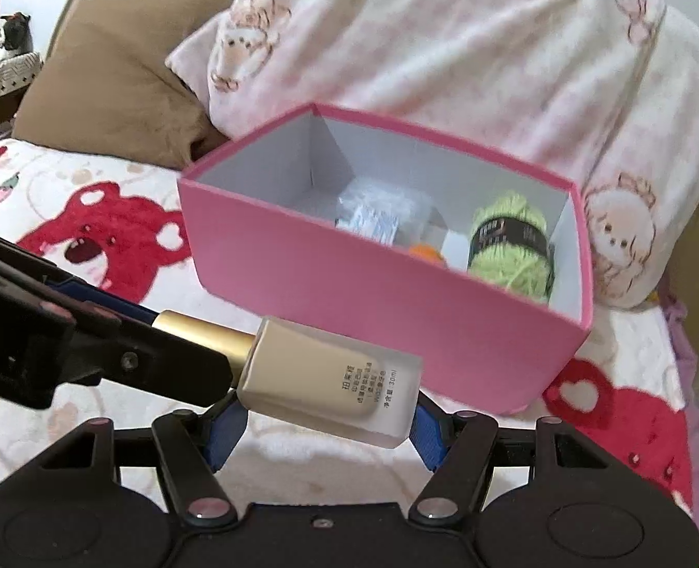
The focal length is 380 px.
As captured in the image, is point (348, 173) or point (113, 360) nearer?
point (113, 360)

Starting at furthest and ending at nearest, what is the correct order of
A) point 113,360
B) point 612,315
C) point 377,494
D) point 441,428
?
point 612,315, point 377,494, point 441,428, point 113,360

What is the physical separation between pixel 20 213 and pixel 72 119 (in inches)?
8.59

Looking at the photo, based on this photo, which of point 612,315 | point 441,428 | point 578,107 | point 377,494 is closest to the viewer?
point 441,428

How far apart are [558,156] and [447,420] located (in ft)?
1.120

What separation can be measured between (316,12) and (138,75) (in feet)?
0.959

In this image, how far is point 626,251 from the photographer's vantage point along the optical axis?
324mm

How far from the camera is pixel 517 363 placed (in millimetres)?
215

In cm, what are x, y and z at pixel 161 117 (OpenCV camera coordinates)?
(-24.5, -22.7, 43.9)

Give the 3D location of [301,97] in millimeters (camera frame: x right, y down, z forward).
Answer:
(-51, -213, 400)

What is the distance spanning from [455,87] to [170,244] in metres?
0.333

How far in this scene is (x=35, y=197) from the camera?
0.403 meters

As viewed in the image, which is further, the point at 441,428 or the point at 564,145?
the point at 564,145

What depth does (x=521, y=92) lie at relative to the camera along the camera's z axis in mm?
332

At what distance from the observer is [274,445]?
0.224 metres

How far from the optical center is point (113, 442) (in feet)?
0.232

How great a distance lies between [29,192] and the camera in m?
0.411

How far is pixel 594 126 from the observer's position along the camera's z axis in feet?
1.014

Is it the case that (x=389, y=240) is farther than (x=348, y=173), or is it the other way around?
(x=348, y=173)

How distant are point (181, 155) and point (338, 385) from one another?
418 millimetres

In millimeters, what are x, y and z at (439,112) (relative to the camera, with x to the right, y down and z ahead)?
(96, -181, 373)

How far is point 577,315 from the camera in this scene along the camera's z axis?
206 mm

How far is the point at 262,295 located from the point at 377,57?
28.5cm
